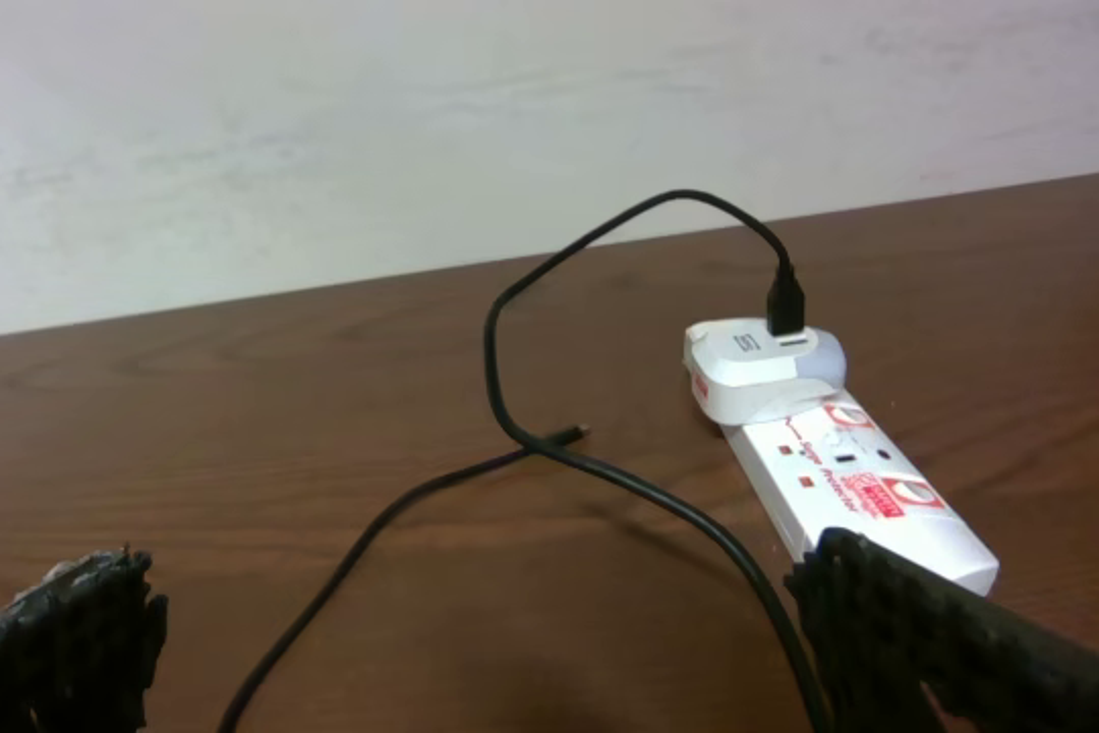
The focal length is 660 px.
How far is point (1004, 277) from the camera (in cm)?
44.7
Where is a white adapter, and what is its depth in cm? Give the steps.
Location: (760, 373)
Edge pixels: (693, 376), (842, 360)
Apparent size = sqrt((842 - 693)^2 + (376 - 360)^2) = 150 px
Physical size ≈ 6.9 cm
Depth = focal length * physical size / apparent size = 660 * 6.9 / 150 = 30.4 cm
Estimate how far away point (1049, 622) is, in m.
0.24
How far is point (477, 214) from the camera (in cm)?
59.3
